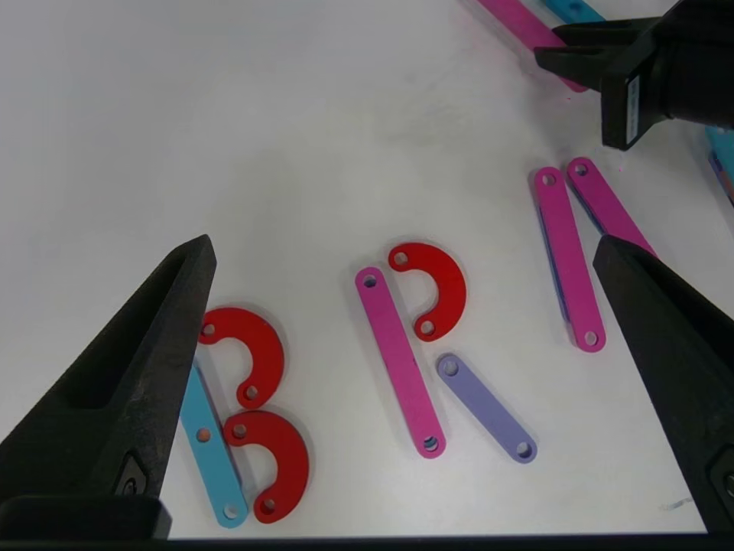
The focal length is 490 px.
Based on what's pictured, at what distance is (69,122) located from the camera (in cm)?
35.6

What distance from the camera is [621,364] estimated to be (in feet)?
1.101

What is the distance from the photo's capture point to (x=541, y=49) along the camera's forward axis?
351 mm

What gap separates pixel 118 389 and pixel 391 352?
0.835 feet

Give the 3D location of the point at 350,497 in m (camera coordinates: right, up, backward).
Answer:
(-0.011, -0.144, -0.321)

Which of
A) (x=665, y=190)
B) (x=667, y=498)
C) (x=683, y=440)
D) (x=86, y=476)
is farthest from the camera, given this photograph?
(x=665, y=190)

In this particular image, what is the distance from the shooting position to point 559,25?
373 millimetres

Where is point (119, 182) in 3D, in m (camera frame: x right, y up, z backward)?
(-0.176, 0.066, -0.350)

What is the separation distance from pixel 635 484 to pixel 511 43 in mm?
326

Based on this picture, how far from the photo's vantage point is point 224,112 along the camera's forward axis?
14.11 inches

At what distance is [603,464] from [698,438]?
0.910ft

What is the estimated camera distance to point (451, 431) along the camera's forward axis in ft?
1.076

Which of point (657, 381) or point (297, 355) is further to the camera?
point (297, 355)

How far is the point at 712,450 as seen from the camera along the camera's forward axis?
3.24 inches

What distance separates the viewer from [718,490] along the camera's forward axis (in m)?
0.081

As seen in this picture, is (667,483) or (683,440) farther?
(667,483)

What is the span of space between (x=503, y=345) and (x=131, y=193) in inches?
11.05

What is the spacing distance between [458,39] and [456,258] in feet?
0.553

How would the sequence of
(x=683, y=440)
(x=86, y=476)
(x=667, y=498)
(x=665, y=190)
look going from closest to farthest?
(x=86, y=476)
(x=683, y=440)
(x=667, y=498)
(x=665, y=190)

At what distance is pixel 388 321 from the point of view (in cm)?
32.8

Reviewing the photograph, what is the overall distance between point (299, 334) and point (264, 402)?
5.0 cm

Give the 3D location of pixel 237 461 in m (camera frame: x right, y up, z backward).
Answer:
(-0.084, -0.121, -0.322)
